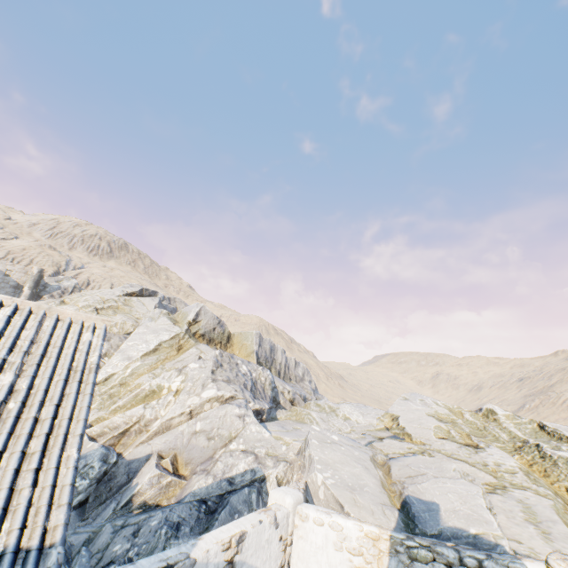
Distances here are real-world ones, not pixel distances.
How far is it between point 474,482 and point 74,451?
11.1m

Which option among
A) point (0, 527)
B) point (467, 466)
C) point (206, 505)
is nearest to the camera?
point (0, 527)

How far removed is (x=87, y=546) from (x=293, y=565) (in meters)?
6.88

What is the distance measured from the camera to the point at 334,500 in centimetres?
842

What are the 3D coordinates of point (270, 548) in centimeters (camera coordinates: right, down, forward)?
(-30, 574, 615)

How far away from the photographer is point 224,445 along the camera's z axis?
40.2 ft

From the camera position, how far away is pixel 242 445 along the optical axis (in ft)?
38.3

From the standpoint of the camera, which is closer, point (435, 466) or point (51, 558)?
point (51, 558)

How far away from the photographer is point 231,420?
1330 cm

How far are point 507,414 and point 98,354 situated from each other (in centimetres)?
1832

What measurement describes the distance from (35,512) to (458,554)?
7.81 m

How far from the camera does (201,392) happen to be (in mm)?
15656

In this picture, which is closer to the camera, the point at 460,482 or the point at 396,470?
the point at 460,482

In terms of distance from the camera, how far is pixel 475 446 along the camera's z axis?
40.5 feet

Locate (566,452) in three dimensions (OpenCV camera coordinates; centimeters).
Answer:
(1066, 634, 1071)

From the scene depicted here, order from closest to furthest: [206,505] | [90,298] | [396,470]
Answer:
[206,505] < [396,470] < [90,298]

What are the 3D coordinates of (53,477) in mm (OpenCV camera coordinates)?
(-2659, 2239, 3279)

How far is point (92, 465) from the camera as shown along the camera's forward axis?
1205 cm

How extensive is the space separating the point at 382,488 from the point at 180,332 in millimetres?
20699

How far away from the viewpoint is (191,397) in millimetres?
15461

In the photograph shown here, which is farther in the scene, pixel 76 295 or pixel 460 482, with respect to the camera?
pixel 76 295

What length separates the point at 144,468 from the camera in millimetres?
12117

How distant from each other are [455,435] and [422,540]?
8.89m
